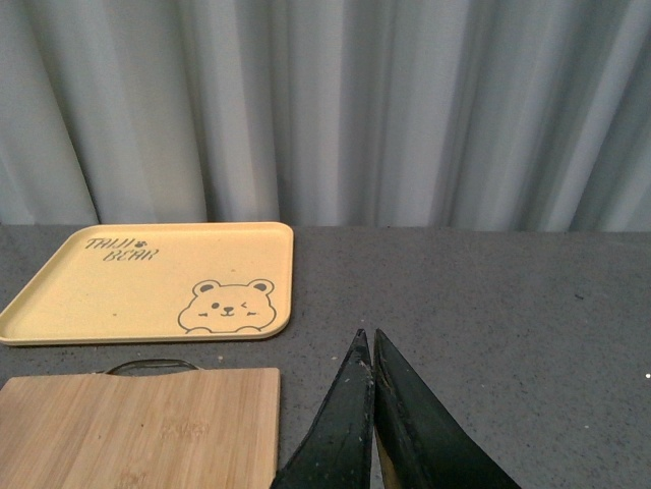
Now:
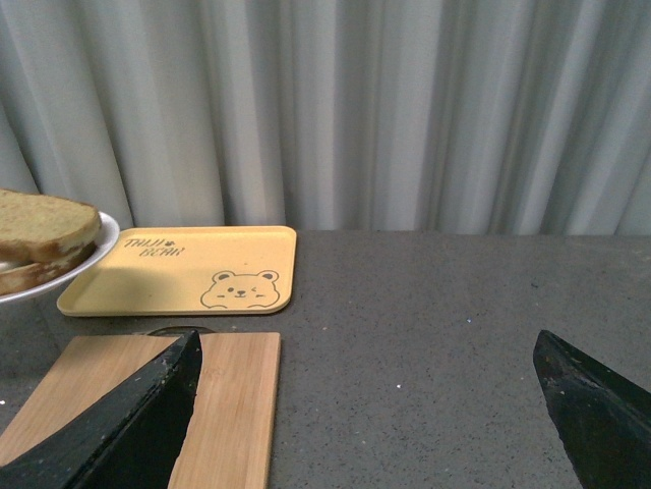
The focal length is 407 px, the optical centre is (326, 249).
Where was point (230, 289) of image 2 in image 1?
[215, 305]
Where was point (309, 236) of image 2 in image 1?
[308, 234]
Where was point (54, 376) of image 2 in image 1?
out of view
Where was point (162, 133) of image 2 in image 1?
[127, 111]
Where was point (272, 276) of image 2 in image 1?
[265, 287]
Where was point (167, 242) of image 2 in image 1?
[137, 243]
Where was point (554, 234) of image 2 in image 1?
[588, 230]
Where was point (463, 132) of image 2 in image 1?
[490, 112]
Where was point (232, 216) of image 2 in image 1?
[216, 210]
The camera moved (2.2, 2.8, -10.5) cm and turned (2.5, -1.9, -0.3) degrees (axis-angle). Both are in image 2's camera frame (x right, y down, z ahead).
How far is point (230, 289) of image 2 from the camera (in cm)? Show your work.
In image 1: (215, 305)
Lens distortion: small
Without the rotation = (215, 305) rotated by (-2.5, 1.9, 0.3) degrees = (228, 322)
Parallax in y = 322 − 289 = 33 px
Pixels from centre = 322 − 249 = 73 px
Depth = (focal length × move down − pixels from centre × move ahead) ÷ parallax = (407 × 2.8 − 73 × (-10.5)) ÷ 33 = (1139.6 − (-766.5)) ÷ 33 = 1906.1 ÷ 33 = 57.8 cm
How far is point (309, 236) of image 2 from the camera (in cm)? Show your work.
In image 1: (308, 234)
Lens distortion: small
Without the rotation = (308, 234) rotated by (-2.5, 1.9, 0.3) degrees = (322, 252)
Parallax in y = 252 − 236 = 16 px
Pixels from centre = 252 − 249 = 3 px
Depth = (focal length × move down − pixels from centre × move ahead) ÷ parallax = (407 × 2.8 − 3 × (-10.5)) ÷ 16 = (1139.6 − (-31.5)) ÷ 16 = 1171.1 ÷ 16 = 73.2 cm
